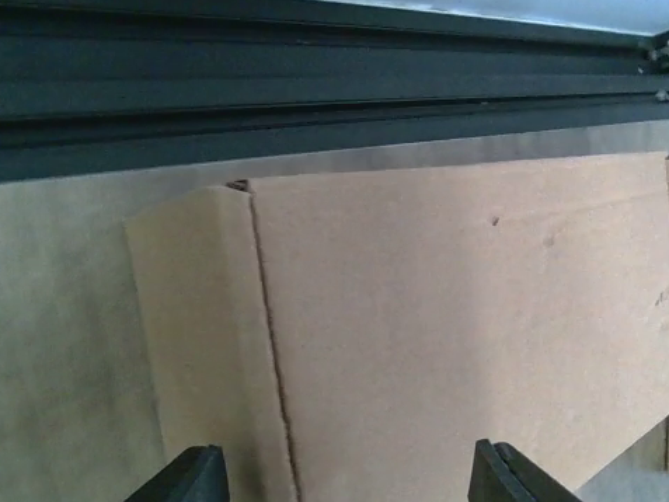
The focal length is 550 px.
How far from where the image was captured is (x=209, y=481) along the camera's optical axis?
8.4 cm

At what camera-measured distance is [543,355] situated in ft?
0.461

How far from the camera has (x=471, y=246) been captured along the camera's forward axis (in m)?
0.125

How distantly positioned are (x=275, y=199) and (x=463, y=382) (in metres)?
0.060

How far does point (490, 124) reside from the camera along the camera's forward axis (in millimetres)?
249

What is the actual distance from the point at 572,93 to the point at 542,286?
0.621 feet

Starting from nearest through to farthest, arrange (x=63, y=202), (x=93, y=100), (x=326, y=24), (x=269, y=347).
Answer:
(x=269, y=347), (x=63, y=202), (x=93, y=100), (x=326, y=24)

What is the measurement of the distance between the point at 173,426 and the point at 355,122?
124 mm

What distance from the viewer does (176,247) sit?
108mm

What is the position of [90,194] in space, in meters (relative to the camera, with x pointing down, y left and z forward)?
(-0.013, 0.055, 0.126)

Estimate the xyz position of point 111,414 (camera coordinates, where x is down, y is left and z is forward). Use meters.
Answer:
(0.037, 0.051, 0.124)

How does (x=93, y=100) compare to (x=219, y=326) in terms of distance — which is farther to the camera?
(x=93, y=100)

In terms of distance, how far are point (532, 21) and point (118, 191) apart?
27.3cm

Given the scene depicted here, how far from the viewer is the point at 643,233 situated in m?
0.182

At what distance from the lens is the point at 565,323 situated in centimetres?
14.8

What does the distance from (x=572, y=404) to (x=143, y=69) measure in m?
0.154

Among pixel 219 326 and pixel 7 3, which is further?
pixel 7 3

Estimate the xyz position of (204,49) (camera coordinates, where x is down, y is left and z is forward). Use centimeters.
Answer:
(-6.3, 4.1, 17.5)

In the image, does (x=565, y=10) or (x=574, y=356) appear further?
(x=565, y=10)

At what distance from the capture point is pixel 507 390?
12.9 cm

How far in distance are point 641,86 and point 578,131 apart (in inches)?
5.02

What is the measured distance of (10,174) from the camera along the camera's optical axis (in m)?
0.131

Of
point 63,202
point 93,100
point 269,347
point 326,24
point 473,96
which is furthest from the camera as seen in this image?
point 473,96
